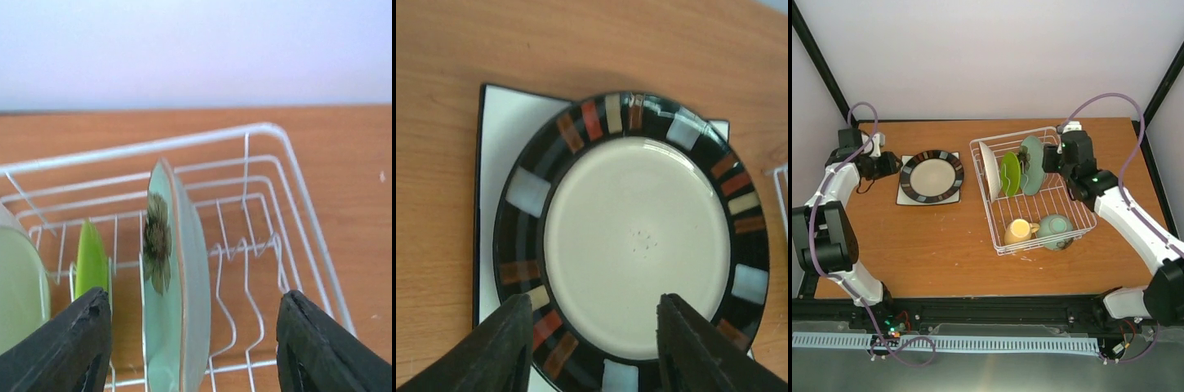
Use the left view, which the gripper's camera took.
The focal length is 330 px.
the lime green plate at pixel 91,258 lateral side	left
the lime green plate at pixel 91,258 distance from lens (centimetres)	23.8
